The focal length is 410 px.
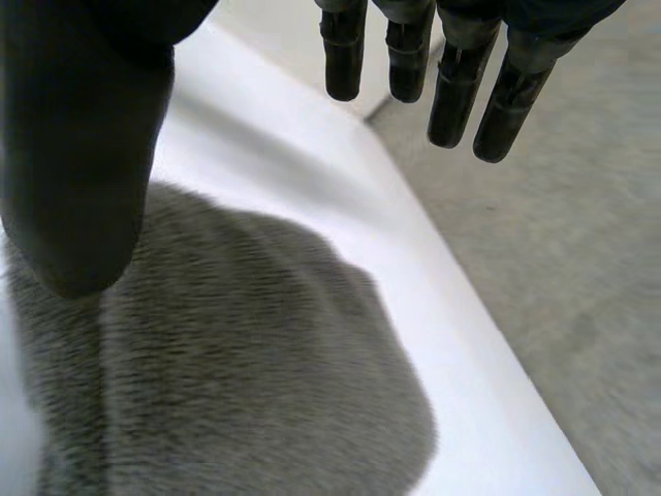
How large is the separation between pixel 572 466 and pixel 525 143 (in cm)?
49.0

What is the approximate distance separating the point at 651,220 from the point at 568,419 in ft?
0.984

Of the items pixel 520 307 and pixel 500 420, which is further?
pixel 520 307

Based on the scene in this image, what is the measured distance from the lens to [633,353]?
1.770 ft

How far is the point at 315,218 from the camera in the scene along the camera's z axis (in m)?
0.464

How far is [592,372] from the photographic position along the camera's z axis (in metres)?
0.566

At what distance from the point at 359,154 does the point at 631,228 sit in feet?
1.410

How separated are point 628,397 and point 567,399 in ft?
0.241

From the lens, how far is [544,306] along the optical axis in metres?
0.622

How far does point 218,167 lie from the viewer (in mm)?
395

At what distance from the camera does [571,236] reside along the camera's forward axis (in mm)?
616

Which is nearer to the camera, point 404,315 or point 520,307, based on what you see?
point 404,315

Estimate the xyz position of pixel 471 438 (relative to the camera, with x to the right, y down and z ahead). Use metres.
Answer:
(0.142, 0.190, 0.396)

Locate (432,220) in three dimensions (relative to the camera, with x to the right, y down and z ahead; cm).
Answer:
(20.2, -4.6, 78.0)

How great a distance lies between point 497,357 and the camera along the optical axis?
58.1 cm

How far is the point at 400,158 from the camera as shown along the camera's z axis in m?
0.862

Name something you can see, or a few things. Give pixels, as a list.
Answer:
- towel [239, 352]
